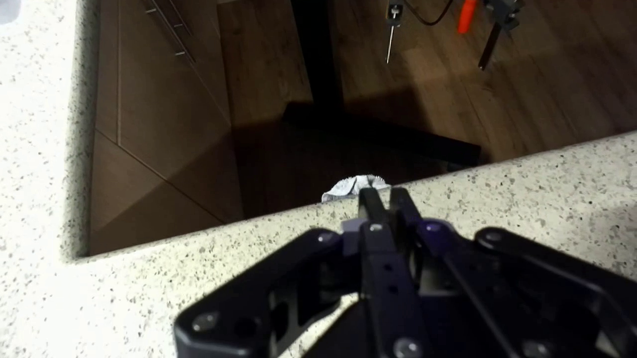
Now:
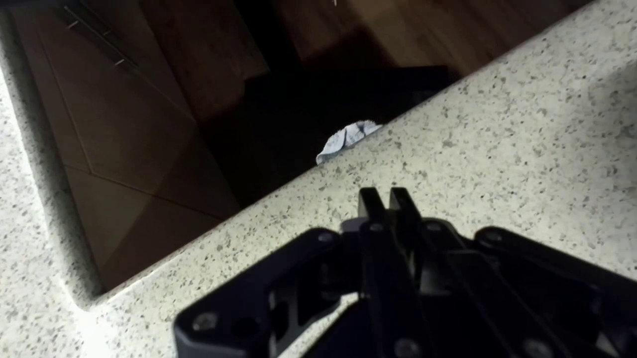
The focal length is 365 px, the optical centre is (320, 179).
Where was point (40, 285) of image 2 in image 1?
[34, 230]
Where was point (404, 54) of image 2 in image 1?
[443, 124]
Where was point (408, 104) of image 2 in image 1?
[433, 170]
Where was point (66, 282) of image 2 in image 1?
[58, 236]
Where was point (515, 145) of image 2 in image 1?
hidden
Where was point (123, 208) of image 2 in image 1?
[133, 184]
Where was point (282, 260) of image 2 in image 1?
on the gripper
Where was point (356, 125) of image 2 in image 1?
[366, 178]
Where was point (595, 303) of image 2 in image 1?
on the gripper
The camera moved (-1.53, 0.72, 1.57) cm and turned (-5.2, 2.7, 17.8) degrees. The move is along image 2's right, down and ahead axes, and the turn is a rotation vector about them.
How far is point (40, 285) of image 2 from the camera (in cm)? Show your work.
Match in image 1: (34, 230)
Lens distortion: small
With the camera's turn undone = (34, 230) rotated by (5.2, -2.7, -17.8) degrees = (37, 287)
Parallax in x = 37 - 40 = -3 px, too small to triangulate
Depth by eye ≈ 33.8 cm
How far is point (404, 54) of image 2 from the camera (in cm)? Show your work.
Match in image 1: (443, 124)
Lens distortion: small
With the camera's turn undone = (443, 124) rotated by (5.2, -2.7, -17.8) degrees = (399, 58)
Parallax in x = 399 - 404 = -5 px, too small to triangulate
Depth by eye ≈ 123.3 cm
